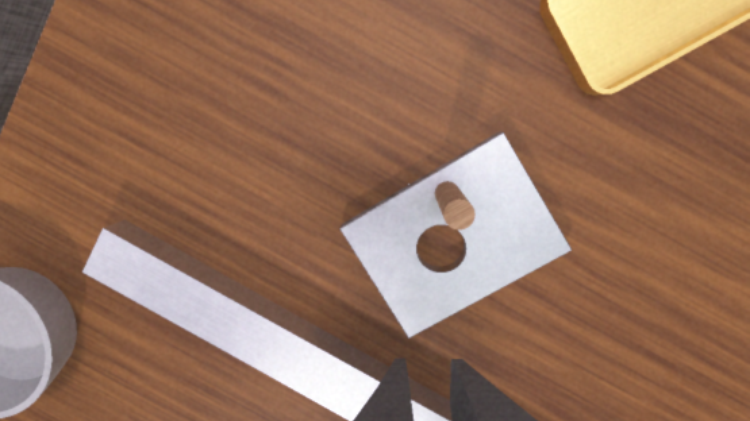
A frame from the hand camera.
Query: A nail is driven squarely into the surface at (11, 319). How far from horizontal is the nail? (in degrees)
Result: 90°
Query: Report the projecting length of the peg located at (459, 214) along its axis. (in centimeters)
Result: 4.2 cm
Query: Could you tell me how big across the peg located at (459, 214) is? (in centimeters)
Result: 1.1 cm
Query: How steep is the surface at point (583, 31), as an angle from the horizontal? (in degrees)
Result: 0°
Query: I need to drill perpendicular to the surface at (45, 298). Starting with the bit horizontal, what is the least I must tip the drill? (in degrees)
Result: 14°
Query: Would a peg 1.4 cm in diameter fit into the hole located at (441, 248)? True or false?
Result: True
